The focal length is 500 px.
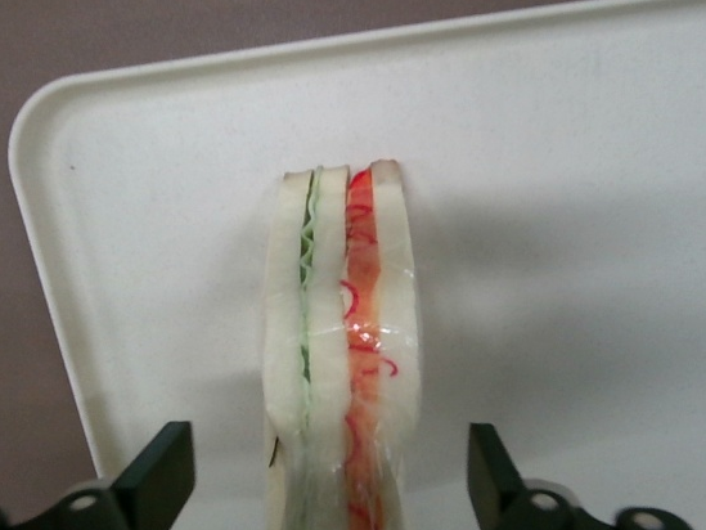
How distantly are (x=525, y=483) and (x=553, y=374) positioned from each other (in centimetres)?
11.6

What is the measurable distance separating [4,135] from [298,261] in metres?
0.141

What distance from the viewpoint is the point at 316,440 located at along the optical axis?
138mm

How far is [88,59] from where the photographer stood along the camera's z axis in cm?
20.1

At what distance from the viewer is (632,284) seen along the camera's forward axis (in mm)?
210

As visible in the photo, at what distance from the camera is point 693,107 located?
19.5cm

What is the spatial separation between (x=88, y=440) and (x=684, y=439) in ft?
0.892

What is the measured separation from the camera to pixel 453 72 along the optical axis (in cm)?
19.6

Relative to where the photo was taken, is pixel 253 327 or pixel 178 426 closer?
pixel 178 426

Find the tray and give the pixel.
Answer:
(574, 152)

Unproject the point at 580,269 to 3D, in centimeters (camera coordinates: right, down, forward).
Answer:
(9.8, 0.2, 21.0)

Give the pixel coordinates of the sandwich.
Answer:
(342,345)

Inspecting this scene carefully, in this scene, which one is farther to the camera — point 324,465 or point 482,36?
point 482,36

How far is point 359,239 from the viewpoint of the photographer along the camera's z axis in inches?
6.66

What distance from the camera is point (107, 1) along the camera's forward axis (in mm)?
197

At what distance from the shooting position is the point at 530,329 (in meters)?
0.216

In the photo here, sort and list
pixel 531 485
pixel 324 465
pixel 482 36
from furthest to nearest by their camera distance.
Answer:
pixel 482 36, pixel 324 465, pixel 531 485

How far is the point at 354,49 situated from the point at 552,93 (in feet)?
0.264

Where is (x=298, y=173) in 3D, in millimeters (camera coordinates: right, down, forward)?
(-22, -37, 205)
